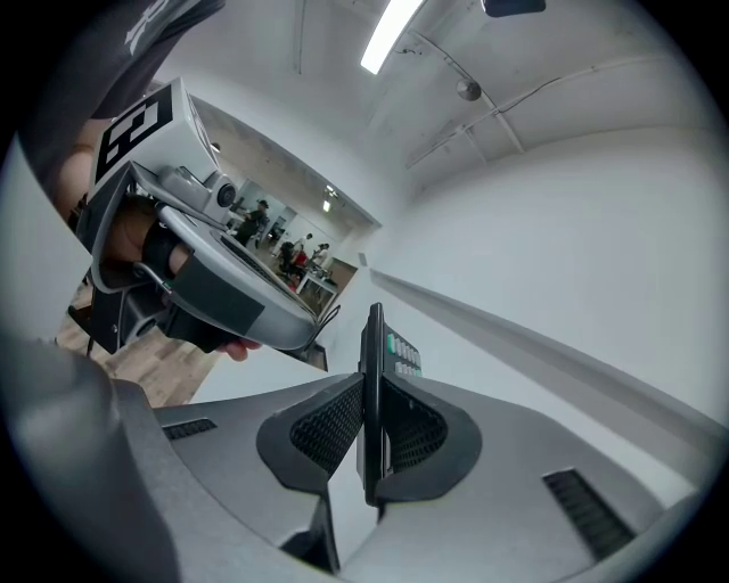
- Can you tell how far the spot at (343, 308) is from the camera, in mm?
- around 2359 millimeters
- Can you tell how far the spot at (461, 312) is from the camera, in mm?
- around 869 millimeters
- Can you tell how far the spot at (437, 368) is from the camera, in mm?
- around 808 millimeters
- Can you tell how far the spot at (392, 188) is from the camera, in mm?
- around 2019 millimeters
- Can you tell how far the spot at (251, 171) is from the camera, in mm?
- around 3484 millimeters
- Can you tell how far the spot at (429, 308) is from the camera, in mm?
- around 1100 millimeters
